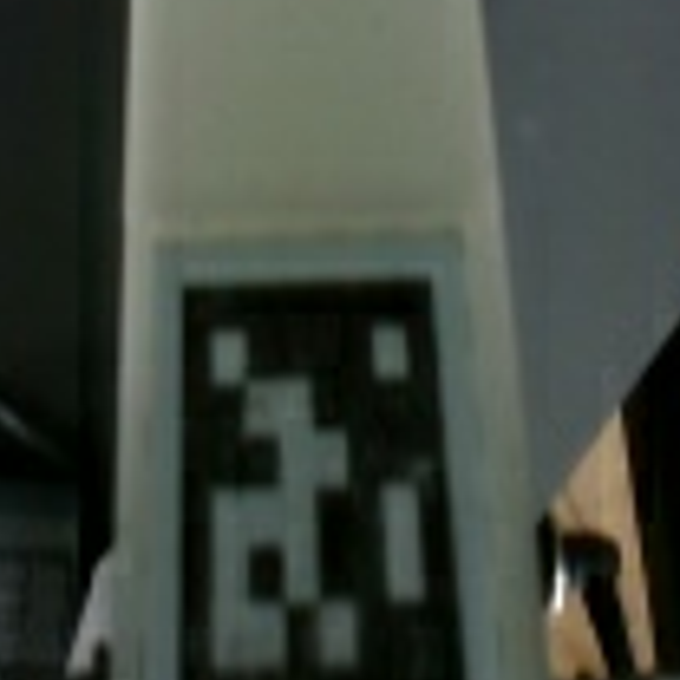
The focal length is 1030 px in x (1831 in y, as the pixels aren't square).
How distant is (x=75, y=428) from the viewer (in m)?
0.444

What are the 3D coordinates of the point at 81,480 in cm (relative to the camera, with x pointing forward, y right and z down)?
(46.7, -11.8, 3.6)

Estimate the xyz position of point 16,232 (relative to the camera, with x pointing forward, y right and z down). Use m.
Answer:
(0.358, -0.115, -0.021)

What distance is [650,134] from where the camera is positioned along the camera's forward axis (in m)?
0.355

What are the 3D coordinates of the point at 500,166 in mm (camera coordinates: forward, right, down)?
(360, 55, -34)

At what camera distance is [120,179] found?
1.137 ft

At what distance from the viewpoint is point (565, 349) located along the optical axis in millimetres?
435

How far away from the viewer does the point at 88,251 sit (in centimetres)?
36.8

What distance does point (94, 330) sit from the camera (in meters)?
0.399

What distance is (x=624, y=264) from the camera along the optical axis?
1.315 feet

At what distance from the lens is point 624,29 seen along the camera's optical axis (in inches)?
12.75

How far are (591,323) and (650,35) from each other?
0.356 feet

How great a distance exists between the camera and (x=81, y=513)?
1.550ft
